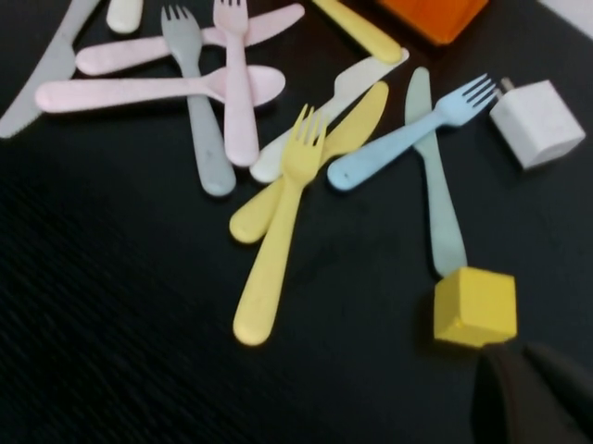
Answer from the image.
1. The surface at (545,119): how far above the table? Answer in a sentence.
It's 28mm up.
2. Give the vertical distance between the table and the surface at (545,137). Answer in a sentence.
Its height is 28mm.
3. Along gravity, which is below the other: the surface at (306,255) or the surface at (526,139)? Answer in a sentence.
It's the surface at (306,255).
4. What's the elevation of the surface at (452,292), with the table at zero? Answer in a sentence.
It's 23mm up.
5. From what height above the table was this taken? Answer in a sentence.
The camera is at 308mm.
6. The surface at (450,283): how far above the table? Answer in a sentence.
Its height is 20mm.
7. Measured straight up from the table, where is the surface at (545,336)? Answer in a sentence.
It's 0mm up.
